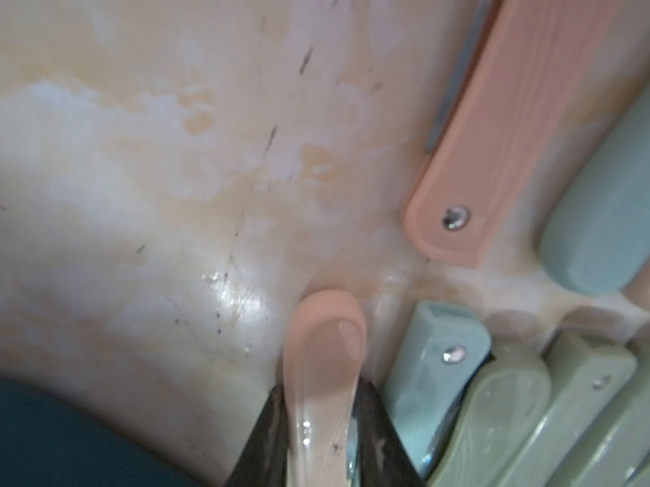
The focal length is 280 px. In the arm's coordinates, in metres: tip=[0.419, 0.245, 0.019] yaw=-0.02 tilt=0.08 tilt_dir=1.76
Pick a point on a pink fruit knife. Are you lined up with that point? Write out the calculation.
Pink fruit knife: pixel (325, 347)
Going straight down, the gripper lands at: (323, 406)
Error right in the image ≈ -0.001 m
Error up in the image ≈ 0.027 m
Image right, in the arm's axes = (cos(yaw), sin(yaw)) = (cos(-0.02), sin(-0.02)) = (1.000, -0.020)
Image up, in the arm's axes = (-sin(yaw), cos(yaw)) = (0.020, 1.000)
Move = error right × image right + error up × image up = -0.001 × (1.000, -0.020) + 0.027 × (0.020, 1.000) = (0.000, 0.027) m
Target = tip + move = (0.419, 0.245) + (0.000, 0.027) = (0.419, 0.272) m
Distance to move = √(0.000² + 0.027²) = 0.027 m
Lined up (within 0.02 m)? 0.027 ≥ 0.02, so no
